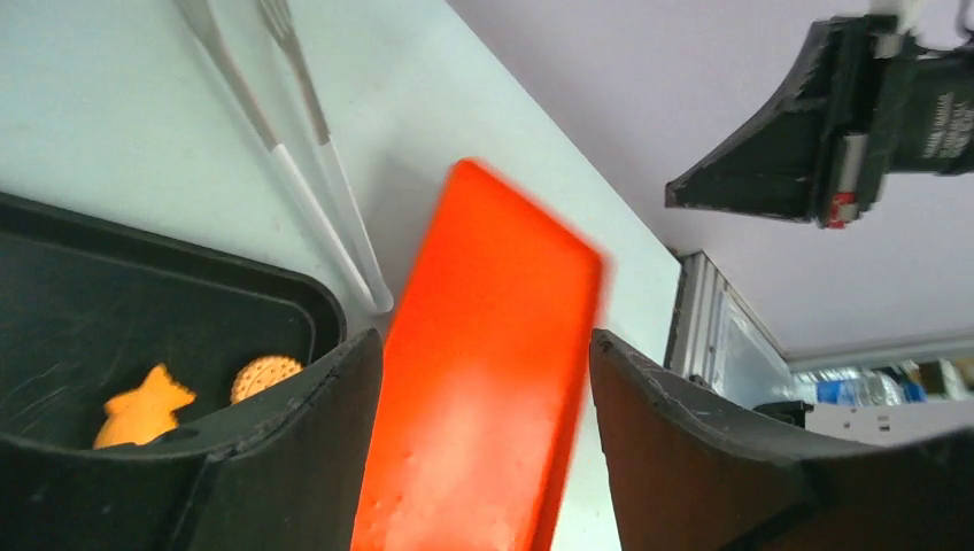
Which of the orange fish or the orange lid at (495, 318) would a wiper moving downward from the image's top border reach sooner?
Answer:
the orange lid
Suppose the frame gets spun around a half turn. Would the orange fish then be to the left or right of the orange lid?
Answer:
right
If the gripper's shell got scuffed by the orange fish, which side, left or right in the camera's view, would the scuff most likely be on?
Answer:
left
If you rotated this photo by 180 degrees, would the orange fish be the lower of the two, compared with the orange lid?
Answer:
no
